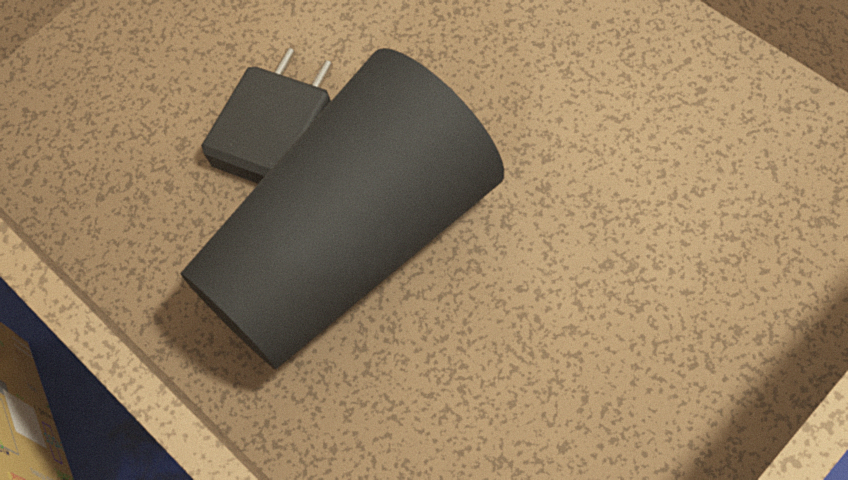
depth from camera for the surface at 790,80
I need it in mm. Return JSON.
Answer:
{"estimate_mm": 451}
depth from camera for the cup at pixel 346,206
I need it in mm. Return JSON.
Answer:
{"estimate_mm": 378}
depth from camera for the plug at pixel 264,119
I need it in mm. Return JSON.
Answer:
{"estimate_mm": 452}
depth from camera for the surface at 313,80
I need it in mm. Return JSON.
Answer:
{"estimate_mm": 466}
